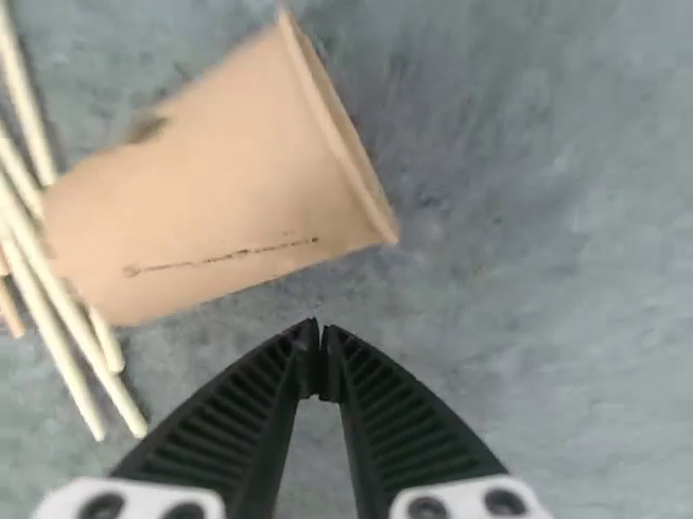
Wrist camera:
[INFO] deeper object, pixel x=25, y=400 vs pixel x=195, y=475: pixel x=25, y=400
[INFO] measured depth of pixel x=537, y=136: 0.192m
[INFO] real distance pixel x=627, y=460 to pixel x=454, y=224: 0.132m
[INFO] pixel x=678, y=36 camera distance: 0.189m
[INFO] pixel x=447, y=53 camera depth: 0.185m
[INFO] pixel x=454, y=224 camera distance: 0.195m
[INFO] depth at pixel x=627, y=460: 0.216m
